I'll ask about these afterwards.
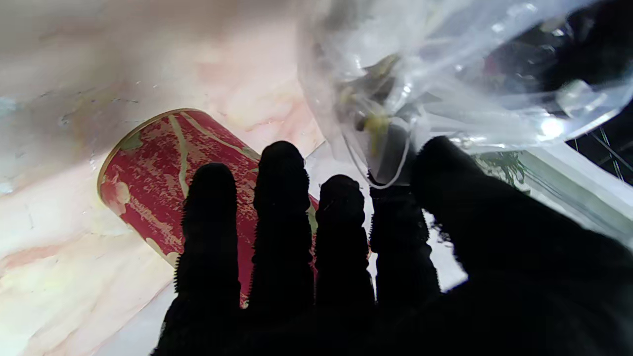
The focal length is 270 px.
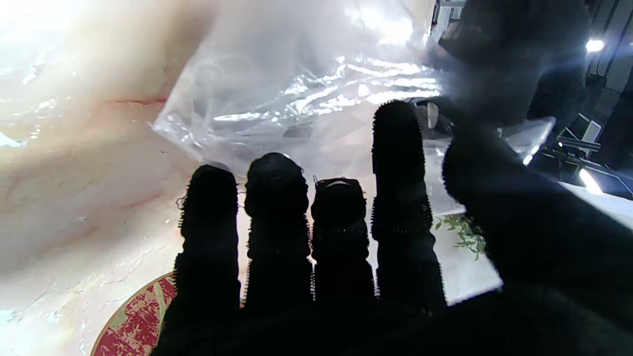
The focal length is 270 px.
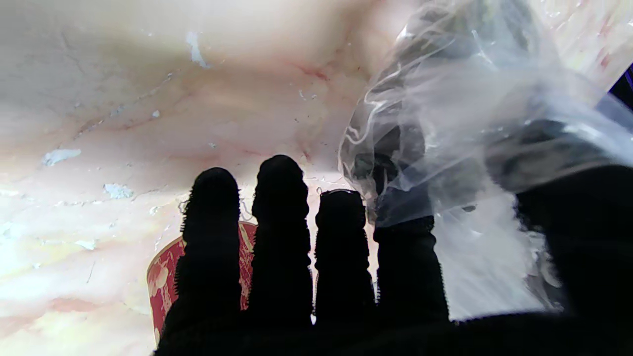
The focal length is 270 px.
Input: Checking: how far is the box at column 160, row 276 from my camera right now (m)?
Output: 0.199 m.
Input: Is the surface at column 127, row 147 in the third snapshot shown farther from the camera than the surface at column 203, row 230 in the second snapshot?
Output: Yes.
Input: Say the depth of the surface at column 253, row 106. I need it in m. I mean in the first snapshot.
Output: 0.283 m.
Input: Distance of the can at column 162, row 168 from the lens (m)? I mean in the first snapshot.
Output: 0.172 m.
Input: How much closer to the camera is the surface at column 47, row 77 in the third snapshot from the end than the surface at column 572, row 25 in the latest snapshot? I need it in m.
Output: 0.200 m.
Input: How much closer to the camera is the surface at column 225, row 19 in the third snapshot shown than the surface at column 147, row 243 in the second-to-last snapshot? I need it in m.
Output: 0.070 m.
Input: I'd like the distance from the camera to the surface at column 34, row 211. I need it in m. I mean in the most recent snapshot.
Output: 0.143 m.
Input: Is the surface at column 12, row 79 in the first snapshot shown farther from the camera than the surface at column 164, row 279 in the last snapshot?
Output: No.
